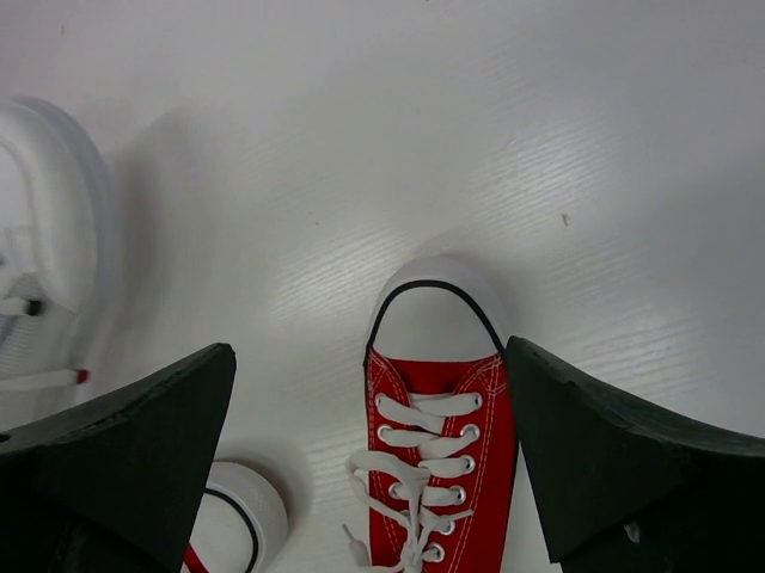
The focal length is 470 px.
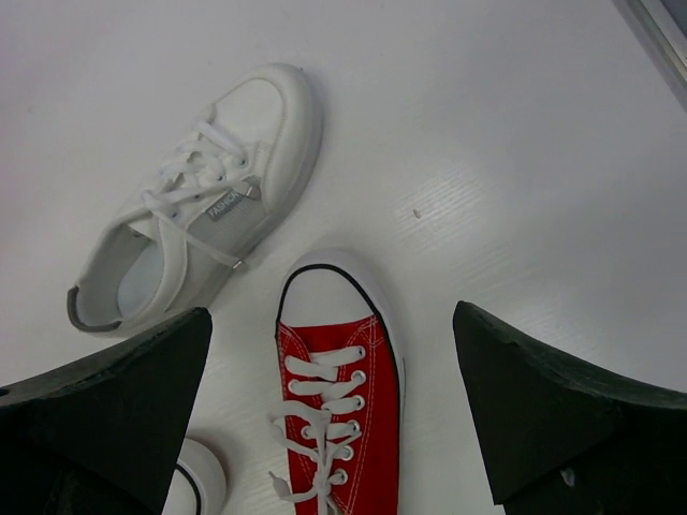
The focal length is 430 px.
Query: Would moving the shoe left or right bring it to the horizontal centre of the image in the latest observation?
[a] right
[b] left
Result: a
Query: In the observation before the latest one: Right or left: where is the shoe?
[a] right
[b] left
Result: b
